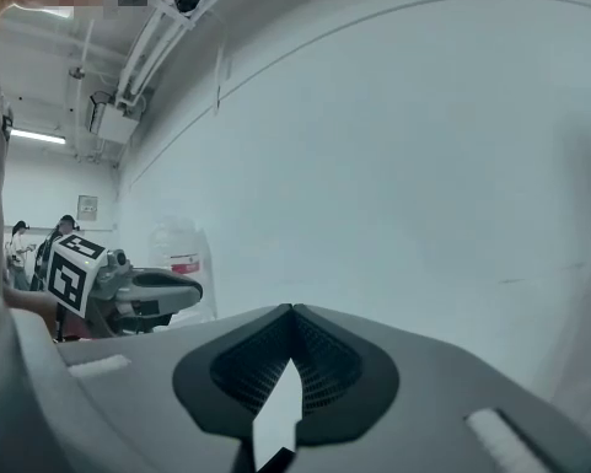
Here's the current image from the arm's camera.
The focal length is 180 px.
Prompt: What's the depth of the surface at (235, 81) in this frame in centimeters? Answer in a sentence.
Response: The range from the camera to the surface at (235, 81) is 85.7 centimetres.

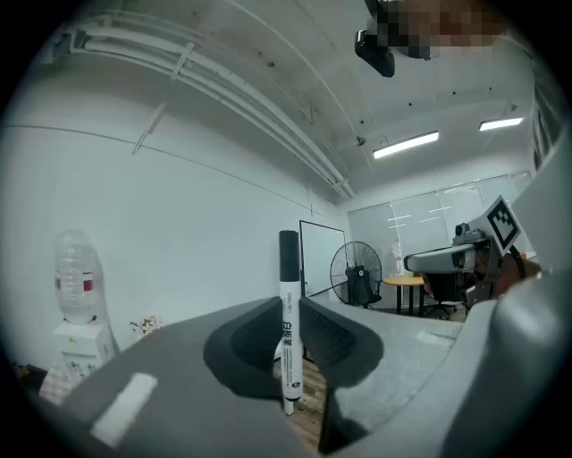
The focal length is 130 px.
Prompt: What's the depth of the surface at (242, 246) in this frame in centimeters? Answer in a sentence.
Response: The range from the camera to the surface at (242, 246) is 124.6 centimetres.

